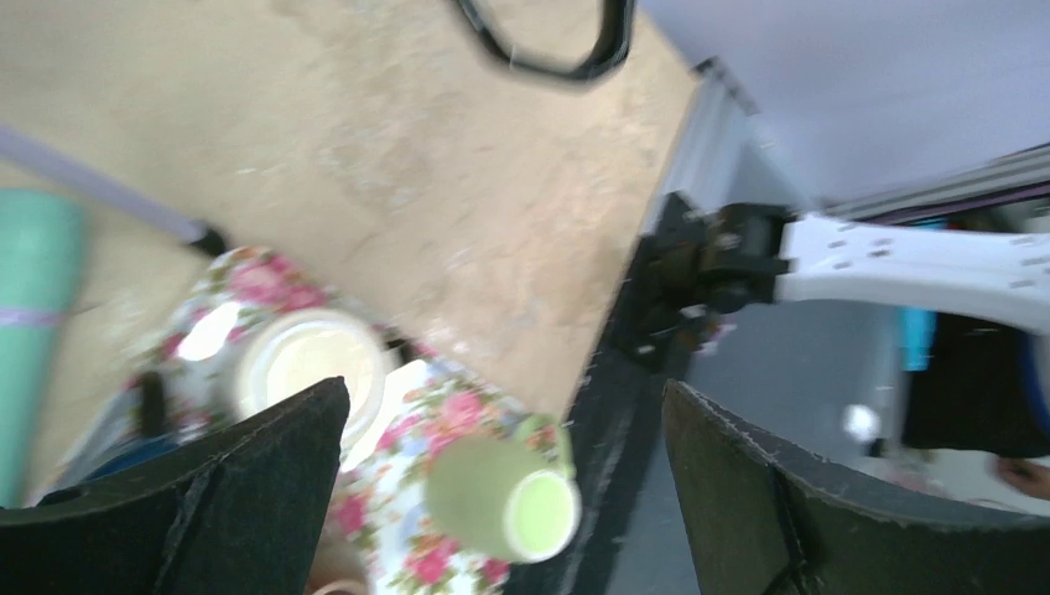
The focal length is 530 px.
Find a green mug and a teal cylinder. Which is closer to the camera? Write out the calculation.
Green mug: at (500, 496), depth: about 33.7 cm
Teal cylinder: at (41, 220), depth: about 26.8 cm
Depths: 26.8 < 33.7
Answer: teal cylinder
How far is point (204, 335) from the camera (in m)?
0.333
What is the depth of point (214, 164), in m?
0.349
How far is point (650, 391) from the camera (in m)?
0.542
